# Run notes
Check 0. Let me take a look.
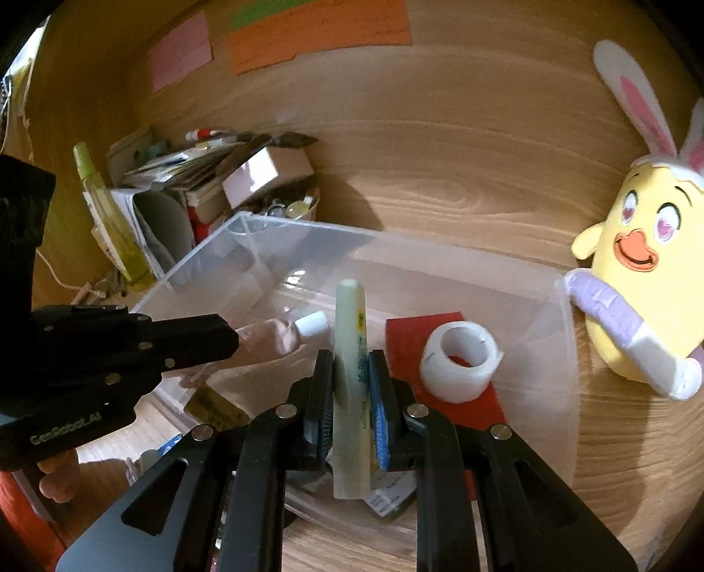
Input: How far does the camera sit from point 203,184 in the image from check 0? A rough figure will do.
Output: 24 cm
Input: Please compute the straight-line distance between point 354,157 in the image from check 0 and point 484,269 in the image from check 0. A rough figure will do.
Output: 18 cm
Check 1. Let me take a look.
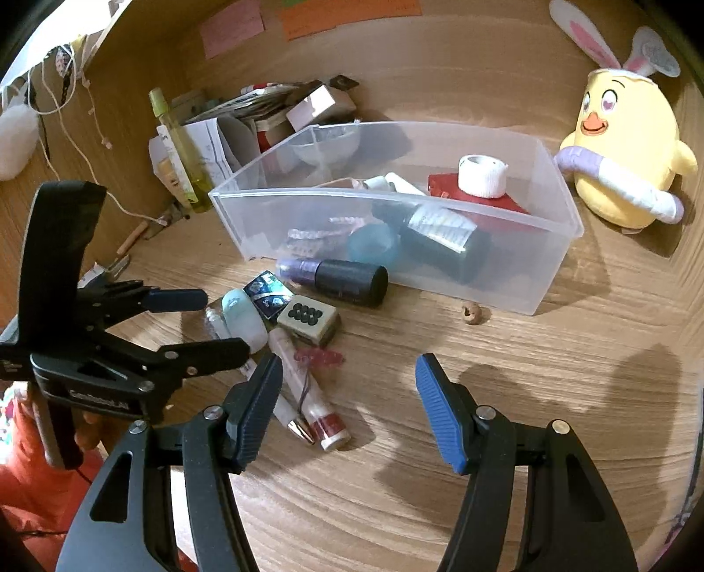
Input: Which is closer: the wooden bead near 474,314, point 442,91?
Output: The wooden bead near 474,314
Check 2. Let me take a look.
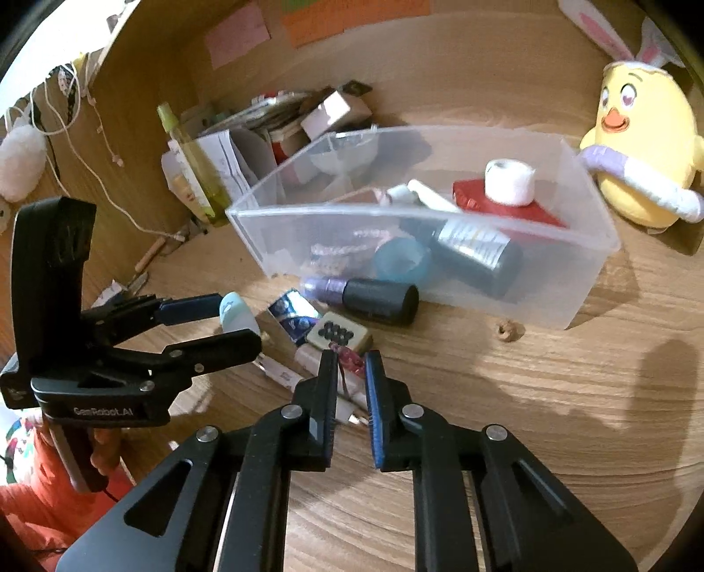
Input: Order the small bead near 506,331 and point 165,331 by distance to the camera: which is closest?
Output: The small bead near 506,331
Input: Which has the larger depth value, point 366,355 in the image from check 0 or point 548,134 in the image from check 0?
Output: Point 548,134 in the image from check 0
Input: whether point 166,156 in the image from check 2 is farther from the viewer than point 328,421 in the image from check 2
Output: Yep
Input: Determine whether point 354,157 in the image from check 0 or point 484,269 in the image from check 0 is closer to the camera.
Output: Point 484,269 in the image from check 0
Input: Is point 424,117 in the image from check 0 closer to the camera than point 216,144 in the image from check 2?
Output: Yep
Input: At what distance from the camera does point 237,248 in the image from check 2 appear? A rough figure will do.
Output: 32 cm
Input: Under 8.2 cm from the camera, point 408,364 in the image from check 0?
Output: Nope
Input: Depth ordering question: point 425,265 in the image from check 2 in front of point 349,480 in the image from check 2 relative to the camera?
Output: Nope
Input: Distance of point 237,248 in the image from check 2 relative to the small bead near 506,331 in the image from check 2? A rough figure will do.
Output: 30 cm
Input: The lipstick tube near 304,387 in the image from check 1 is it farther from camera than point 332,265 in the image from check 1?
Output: Nope
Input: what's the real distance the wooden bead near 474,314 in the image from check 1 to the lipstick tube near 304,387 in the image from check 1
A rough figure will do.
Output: 11 cm
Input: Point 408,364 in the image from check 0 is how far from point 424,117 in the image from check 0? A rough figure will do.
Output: 21 cm
